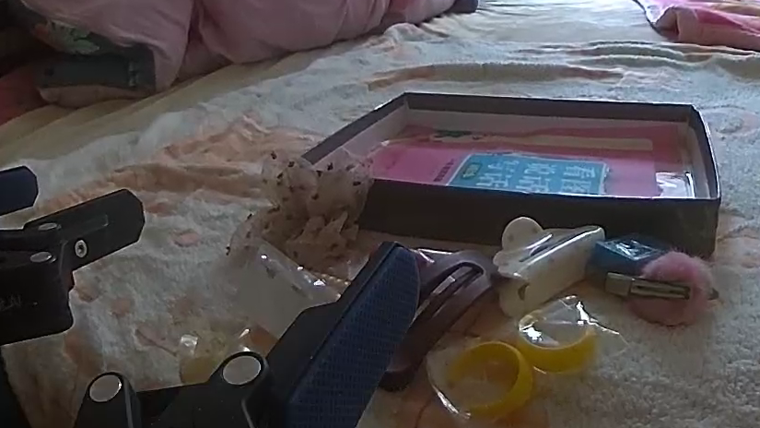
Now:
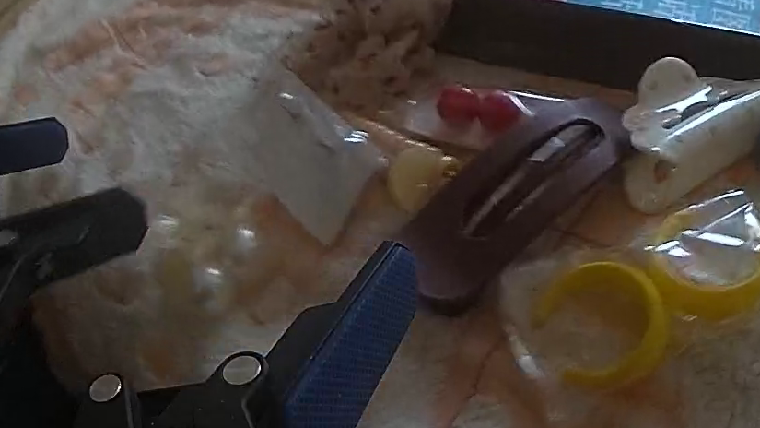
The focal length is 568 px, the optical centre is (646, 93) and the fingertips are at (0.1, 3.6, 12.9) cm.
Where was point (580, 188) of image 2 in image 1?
[469, 303]
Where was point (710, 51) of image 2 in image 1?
[554, 211]
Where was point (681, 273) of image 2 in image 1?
[537, 343]
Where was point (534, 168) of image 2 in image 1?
[437, 297]
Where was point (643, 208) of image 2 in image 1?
[511, 314]
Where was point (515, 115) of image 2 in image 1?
[422, 264]
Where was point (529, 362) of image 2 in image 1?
[448, 405]
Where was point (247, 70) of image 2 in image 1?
[214, 243]
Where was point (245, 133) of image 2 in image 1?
[225, 286]
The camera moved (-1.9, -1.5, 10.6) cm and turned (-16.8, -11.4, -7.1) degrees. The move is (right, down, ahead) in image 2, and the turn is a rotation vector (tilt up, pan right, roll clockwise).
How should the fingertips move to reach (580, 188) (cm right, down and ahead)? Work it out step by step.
In image 1: (469, 303)
Lens distortion: too large to triangulate
Estimated depth ~ 17.6 cm
Right of the camera = (x - centre x) * depth / focal length = (580 - 646) * 17.6 / 568 = -2.0 cm
Down from the camera = (y - centre y) * depth / focal length = (188 - 93) * 17.6 / 568 = 2.9 cm
From the fingertips = (right, down, depth) - fingertips = (-2.0, 2.9, 17.6) - (0.1, 3.6, 12.9) = (-2.1, -0.7, 4.7) cm
Is that point where the fingertips would close? no
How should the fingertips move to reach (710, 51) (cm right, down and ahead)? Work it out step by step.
In image 1: (554, 211)
Lens distortion: too large to triangulate
Estimated depth ~ 24.2 cm
Right of the camera = (x - centre x) * depth / focal length = (710 - 646) * 24.2 / 568 = 2.7 cm
Down from the camera = (y - centre y) * depth / focal length = (51 - 93) * 24.2 / 568 = -1.8 cm
From the fingertips = (right, down, depth) - fingertips = (2.7, -1.8, 24.2) - (0.1, 3.6, 12.9) = (2.6, -5.4, 11.3) cm
Is that point where the fingertips would close? no
